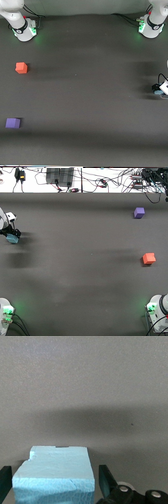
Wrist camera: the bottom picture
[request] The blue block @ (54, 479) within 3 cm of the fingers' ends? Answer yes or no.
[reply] no
